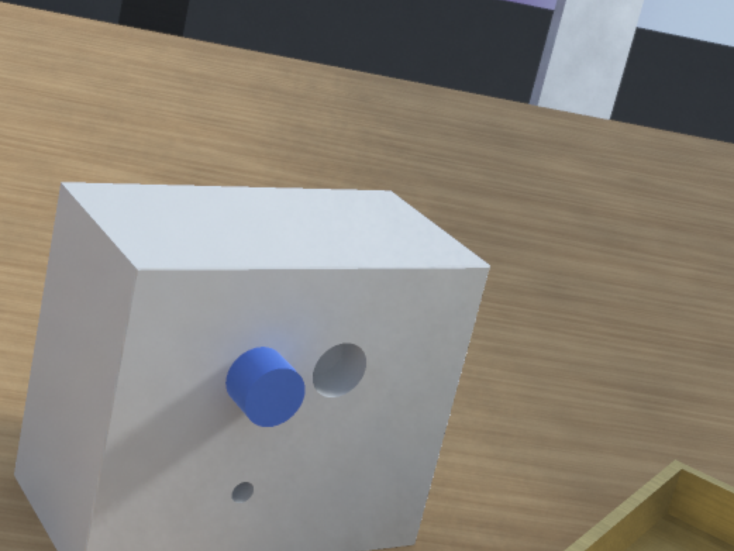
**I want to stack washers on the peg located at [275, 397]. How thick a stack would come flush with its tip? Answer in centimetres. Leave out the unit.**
1.3

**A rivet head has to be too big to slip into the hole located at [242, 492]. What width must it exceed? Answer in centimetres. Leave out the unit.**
0.7

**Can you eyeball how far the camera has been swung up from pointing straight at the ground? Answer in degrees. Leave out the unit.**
69

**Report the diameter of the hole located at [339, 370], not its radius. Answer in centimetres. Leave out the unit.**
1.8

